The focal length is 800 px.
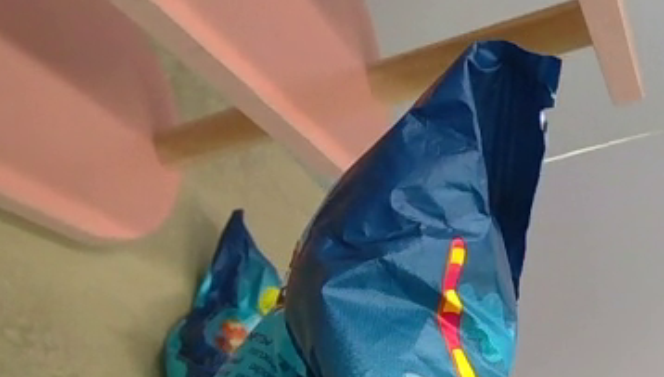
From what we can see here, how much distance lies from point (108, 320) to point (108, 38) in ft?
0.62

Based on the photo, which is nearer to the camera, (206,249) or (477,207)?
(477,207)

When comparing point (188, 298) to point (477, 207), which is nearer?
point (477, 207)

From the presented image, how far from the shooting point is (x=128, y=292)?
1.863ft

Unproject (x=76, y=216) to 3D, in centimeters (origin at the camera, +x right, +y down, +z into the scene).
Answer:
(-15.0, 1.9, 50.8)

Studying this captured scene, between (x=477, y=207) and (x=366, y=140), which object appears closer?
(x=477, y=207)

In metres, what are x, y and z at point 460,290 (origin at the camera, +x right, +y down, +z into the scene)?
(0.021, 0.017, 0.128)

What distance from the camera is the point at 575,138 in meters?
0.88

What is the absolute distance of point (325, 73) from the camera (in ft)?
1.55

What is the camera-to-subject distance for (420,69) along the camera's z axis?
520mm

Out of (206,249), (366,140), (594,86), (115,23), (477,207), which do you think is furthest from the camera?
(594,86)

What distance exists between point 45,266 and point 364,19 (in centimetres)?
25.3

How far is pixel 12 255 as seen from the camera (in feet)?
1.60

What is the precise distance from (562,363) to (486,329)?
0.71 meters

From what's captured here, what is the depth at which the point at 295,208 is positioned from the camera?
32.51 inches

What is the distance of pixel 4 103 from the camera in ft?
1.58

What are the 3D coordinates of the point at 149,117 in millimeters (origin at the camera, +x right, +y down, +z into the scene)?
(-125, -47, 596)

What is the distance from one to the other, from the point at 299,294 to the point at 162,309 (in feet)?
1.59

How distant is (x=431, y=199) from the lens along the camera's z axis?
13.5 cm

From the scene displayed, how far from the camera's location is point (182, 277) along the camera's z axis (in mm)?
628

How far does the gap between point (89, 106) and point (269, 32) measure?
0.577ft

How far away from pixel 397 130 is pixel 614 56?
0.26m

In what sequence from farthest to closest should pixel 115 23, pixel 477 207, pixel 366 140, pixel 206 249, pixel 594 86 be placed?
1. pixel 594 86
2. pixel 206 249
3. pixel 115 23
4. pixel 366 140
5. pixel 477 207
